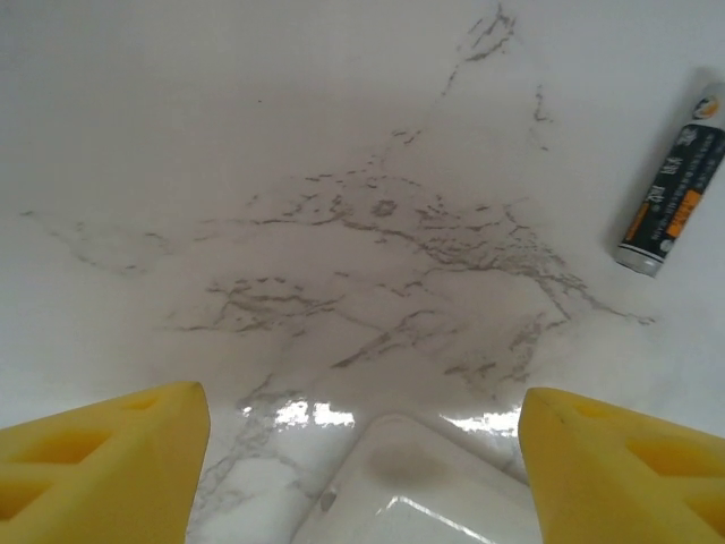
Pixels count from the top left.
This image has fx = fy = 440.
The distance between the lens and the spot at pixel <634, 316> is 0.109 m.
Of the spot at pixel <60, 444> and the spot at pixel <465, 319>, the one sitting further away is the spot at pixel <465, 319>.
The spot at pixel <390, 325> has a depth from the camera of 0.110 m.
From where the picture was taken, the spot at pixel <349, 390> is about 0.113 m away.
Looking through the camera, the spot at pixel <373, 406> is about 0.114 m away.
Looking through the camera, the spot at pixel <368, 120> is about 0.101 m away.
